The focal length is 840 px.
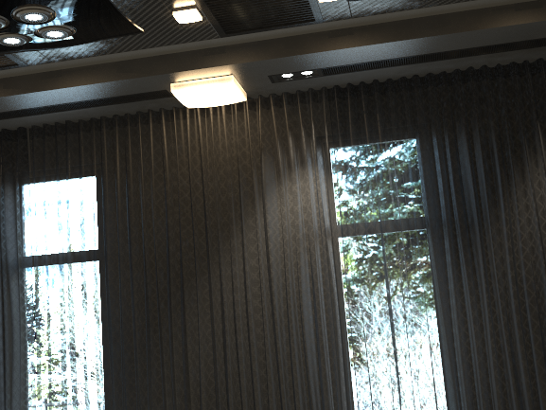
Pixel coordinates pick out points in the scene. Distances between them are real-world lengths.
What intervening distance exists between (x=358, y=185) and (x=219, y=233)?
1.17 m

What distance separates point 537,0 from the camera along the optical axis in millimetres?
5838

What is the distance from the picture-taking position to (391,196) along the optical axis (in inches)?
257

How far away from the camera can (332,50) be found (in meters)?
6.05

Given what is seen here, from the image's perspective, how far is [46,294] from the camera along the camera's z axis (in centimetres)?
692

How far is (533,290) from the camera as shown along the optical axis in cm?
624

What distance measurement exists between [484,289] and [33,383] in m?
3.68

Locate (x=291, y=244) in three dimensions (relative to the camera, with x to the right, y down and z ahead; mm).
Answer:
(149, 316, 6721)

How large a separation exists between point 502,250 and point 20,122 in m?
4.14

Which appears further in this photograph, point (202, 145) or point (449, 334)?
point (202, 145)

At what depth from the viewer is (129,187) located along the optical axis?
6931 mm

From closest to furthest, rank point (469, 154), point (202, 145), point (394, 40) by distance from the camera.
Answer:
point (394, 40)
point (469, 154)
point (202, 145)

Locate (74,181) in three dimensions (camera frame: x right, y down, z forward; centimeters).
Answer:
(-169, -20, 707)

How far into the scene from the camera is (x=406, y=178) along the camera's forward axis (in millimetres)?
6638

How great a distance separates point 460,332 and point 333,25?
7.99ft

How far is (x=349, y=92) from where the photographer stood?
6.71m

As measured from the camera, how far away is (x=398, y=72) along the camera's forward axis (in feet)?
21.9

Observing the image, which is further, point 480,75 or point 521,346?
point 480,75

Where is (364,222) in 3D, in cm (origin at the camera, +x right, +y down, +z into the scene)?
(71, 14, 657)

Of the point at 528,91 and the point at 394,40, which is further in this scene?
the point at 528,91

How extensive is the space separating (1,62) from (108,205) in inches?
58.0

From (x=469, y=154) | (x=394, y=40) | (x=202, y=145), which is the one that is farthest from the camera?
(x=202, y=145)

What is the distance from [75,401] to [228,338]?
135 cm
